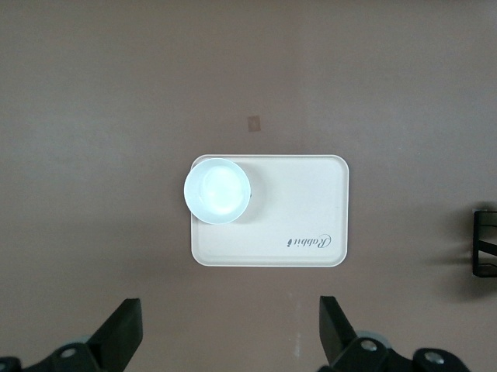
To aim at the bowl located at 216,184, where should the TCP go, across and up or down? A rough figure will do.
left 2 inches and up 1 inch

